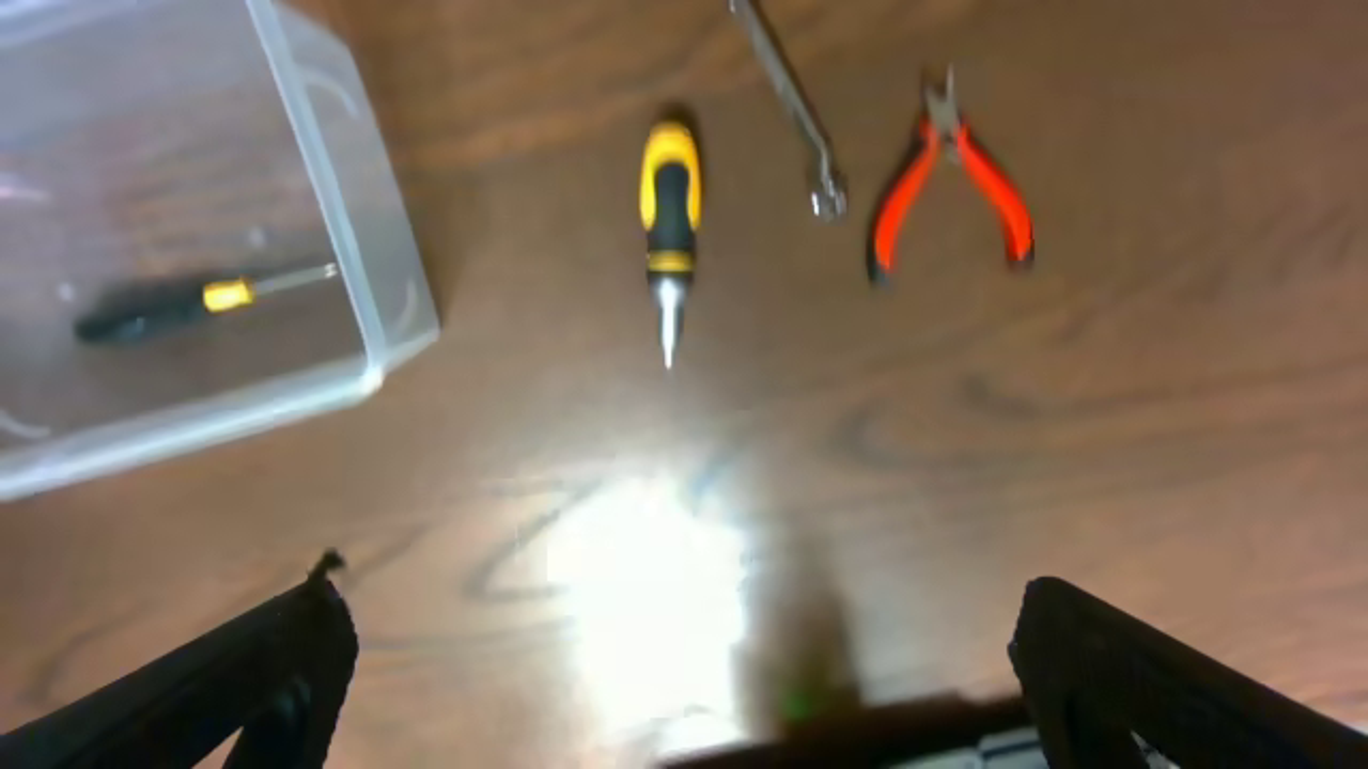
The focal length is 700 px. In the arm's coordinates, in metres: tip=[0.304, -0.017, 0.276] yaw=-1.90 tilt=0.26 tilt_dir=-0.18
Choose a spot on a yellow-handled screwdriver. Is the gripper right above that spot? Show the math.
Yellow-handled screwdriver: pixel (667, 203)
Going straight down, the gripper lands at: (701, 356)
Gap right in the picture ≈ -0.016 m
Gap up in the picture ≈ 0.079 m
Picture right, in the arm's axes = (cos(yaw), sin(yaw)) = (cos(-1.90), sin(-1.90)) = (-0.323, -0.946)
Picture up, in the arm's axes = (-sin(yaw), cos(yaw)) = (0.946, -0.323)
Move = gap right * picture right + gap up * picture up = -0.016 * (-0.323, -0.946) + 0.079 * (0.946, -0.323) = (0.080, -0.010) m
Target = tip + move = (0.304, -0.017) + (0.080, -0.010) = (0.384, -0.027) m
Distance to move = sqrt(0.080^2 + (-0.010)^2) = 0.081 m
Lined up (within 0.02 m)? 0.081 >= 0.02, so no
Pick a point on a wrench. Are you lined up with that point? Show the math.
Wrench: pixel (802, 110)
Going straight down, the gripper lands at: (701, 356)
Gap right in the picture ≈ 0.051 m
Gap up in the picture ≈ 0.127 m
Picture right, in the arm's axes = (cos(yaw), sin(yaw)) = (cos(-1.90), sin(-1.90)) = (-0.323, -0.946)
Picture up, in the arm's axes = (-sin(yaw), cos(yaw)) = (0.946, -0.323)
Move = gap right * picture right + gap up * picture up = 0.051 * (-0.323, -0.946) + 0.127 * (0.946, -0.323) = (0.104, -0.089) m
Target = tip + move = (0.304, -0.017) + (0.104, -0.089) = (0.408, -0.106) m
Distance to move = sqrt(0.104^2 + (-0.089)^2) = 0.137 m
Lined up (within 0.02 m)? 0.137 >= 0.02, so no
